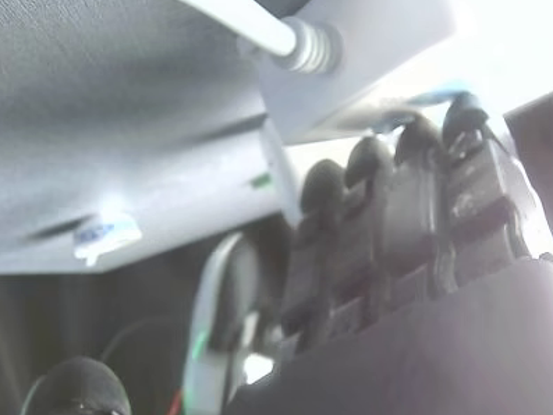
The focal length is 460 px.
Operator: What is the depth value of the spot at pixel (378, 38)? Tell me briefly.
Robot: Somewhere near 107mm.
Operator: Identify whichever of the spot at pixel (110, 137) and the spot at pixel (17, 43) lies farther from the camera. Answer in a sentence.
Robot: The spot at pixel (110, 137) is further away.
Operator: Let me know the depth of the spot at pixel (173, 121). Answer in a sentence.
Robot: Its depth is about 180mm.
Operator: camera to the spot at pixel (222, 52) distance pls
Answer in a sentence.
Robot: That's 136mm.
